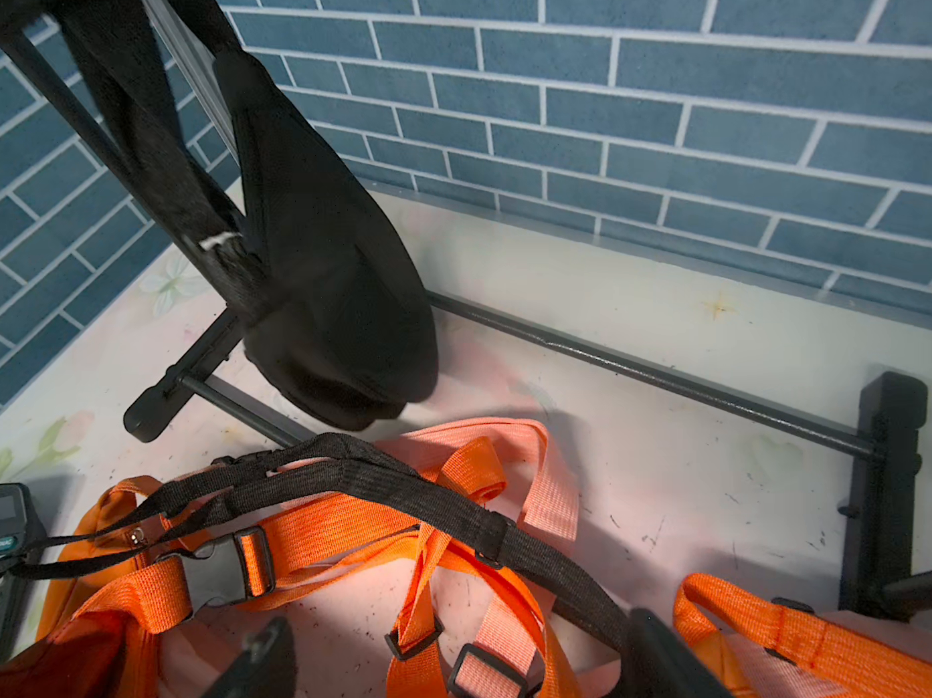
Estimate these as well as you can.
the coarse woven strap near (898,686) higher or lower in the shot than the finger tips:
lower
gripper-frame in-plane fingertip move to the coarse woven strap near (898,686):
right by 219 millimetres, down by 138 millimetres
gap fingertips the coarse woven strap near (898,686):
269 millimetres
